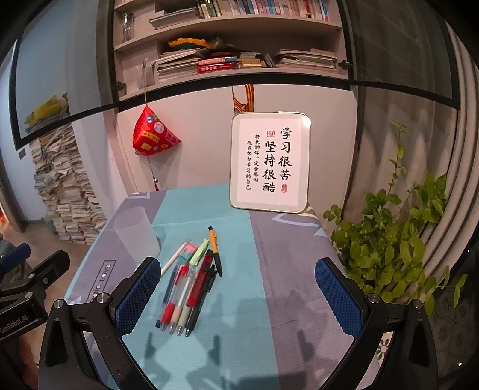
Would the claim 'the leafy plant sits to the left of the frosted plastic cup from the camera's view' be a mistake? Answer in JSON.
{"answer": "yes"}
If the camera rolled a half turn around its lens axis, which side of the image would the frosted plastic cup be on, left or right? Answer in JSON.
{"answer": "right"}
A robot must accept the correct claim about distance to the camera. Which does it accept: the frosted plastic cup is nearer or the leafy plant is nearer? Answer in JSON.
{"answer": "the frosted plastic cup is nearer"}
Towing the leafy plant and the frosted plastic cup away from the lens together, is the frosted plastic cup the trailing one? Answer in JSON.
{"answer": "yes"}
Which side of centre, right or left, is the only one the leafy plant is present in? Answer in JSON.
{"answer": "right"}
